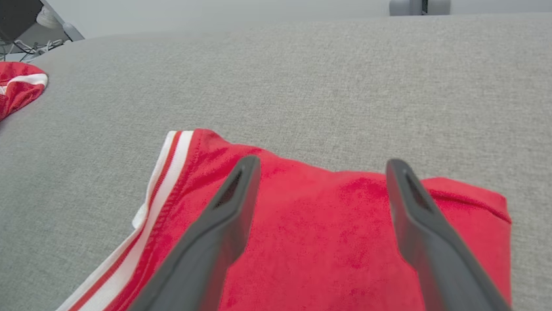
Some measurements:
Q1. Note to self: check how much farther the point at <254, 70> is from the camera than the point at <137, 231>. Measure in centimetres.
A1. 11.1

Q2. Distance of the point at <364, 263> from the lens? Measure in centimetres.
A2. 16.2

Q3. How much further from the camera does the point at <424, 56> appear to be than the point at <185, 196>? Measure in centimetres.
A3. 4.1

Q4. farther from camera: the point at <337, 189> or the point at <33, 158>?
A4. point at <33, 158>

